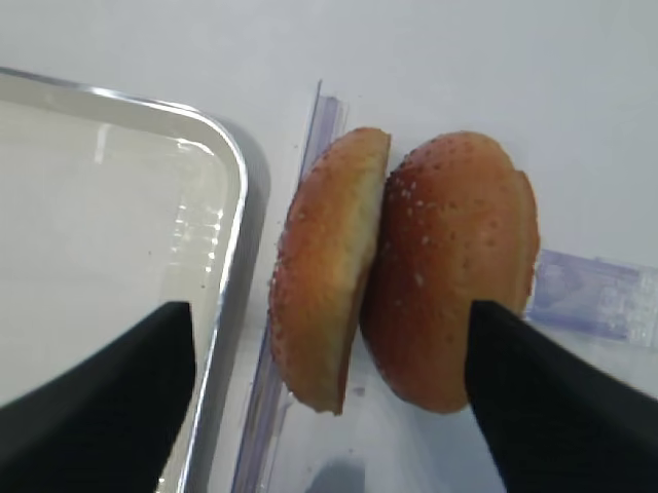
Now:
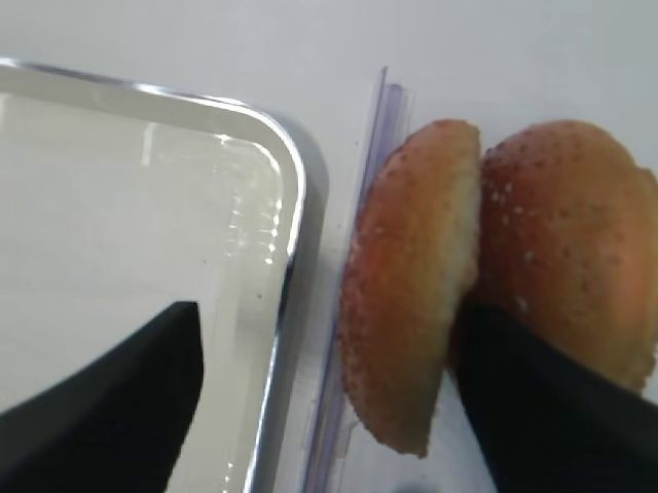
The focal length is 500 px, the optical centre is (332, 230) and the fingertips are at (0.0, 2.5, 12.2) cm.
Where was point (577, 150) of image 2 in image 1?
[467, 155]
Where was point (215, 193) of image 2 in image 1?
[163, 191]
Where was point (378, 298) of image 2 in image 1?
[298, 271]
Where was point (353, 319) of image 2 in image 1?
[278, 292]
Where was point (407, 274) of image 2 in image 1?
[321, 250]
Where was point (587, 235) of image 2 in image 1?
[469, 222]
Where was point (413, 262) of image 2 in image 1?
[326, 240]
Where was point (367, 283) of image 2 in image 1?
[290, 261]
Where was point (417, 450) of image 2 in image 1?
[333, 406]
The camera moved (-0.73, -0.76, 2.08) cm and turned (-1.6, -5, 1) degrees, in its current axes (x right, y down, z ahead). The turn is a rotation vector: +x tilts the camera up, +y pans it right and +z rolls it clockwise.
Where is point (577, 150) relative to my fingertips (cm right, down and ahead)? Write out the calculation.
In image 1: (467, 155)
Lens distortion: small
Corrected for the turn = (467, 155) rotated by (1.6, 5, -1) degrees = (514, 136)
Parallax in x = 514 - 577 = -63 px
Pixels from centre = 514 - 332 = 182 px
Depth = (focal length * move right - pixels from centre * move ahead) / parallax = (500 * (-0.73) - 182 * 2.08) / (-63) = (-365 - 378.56) / (-63) = -743.56 / (-63) = 11.8 cm
Right of the camera = (x - centre x) * depth / focal length = (577 - 332) * 11.8 / 500 = 5.8 cm
Down from the camera = (y - centre y) * depth / focal length = (150 - 230) * 11.8 / 500 = -1.9 cm
From the fingertips = (right, down, depth) - fingertips = (5.8, -1.9, 11.8) - (0.0, 2.5, 12.2) = (5.8, -4.4, -0.4) cm
Would closing now pinch that exact spot? no
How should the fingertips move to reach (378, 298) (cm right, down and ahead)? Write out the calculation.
In image 1: (298, 271)
Lens distortion: small
Corrected for the turn = (298, 271) rotated by (1.6, 5, -1) degrees = (342, 257)
Parallax in y = 257 - 298 = -41 px
Pixels from centre = 257 - 230 = 27 px
Depth = (focal length * move down - pixels from centre * move ahead) / parallax = (500 * (-0.76) - 27 * 2.08) / (-41) = (-380 - 56.16) / (-41) = -436.16 / (-41) = 10.6 cm
Right of the camera = (x - centre x) * depth / focal length = (378 - 332) * 10.6 / 500 = 1.0 cm
Down from the camera = (y - centre y) * depth / focal length = (298 - 230) * 10.6 / 500 = 1.4 cm
From the fingertips = (right, down, depth) - fingertips = (1.0, 1.4, 10.6) - (0.0, 2.5, 12.2) = (1.0, -1.1, -1.6) cm
Would closing now pinch that exact spot? maybe
